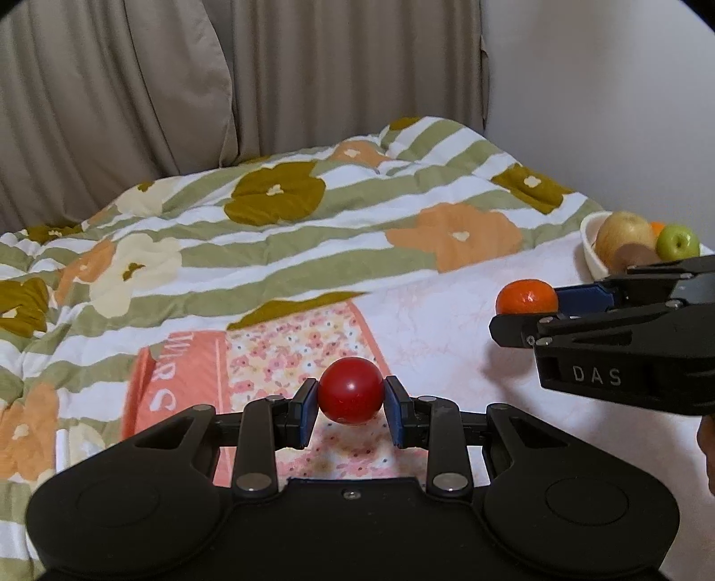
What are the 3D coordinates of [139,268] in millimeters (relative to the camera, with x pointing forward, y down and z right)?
(634, -94, -474)

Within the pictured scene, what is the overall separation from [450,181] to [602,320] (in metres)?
0.732

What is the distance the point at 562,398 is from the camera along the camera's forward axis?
0.186m

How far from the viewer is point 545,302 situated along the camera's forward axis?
0.534ft

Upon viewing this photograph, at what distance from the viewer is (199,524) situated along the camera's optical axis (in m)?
0.045

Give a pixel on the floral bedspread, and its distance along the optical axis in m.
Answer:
[268,286], 0.577 m

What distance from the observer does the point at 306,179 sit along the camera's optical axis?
2.521 ft

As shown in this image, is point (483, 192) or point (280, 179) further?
point (280, 179)

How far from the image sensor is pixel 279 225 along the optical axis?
724 mm

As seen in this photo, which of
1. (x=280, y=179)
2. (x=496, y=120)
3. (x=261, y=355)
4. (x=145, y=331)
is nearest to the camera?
(x=261, y=355)

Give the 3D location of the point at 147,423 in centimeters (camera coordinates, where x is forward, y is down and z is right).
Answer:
(17.6, 7.2, -13.1)

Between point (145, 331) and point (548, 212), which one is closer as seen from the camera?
point (145, 331)

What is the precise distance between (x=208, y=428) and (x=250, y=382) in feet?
0.436

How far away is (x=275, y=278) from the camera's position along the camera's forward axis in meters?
0.586

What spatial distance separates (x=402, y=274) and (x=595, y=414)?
41.3 centimetres

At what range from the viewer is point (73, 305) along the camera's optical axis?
1.849 feet

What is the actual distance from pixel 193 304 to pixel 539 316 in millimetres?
565

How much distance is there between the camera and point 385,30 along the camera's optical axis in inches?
35.17
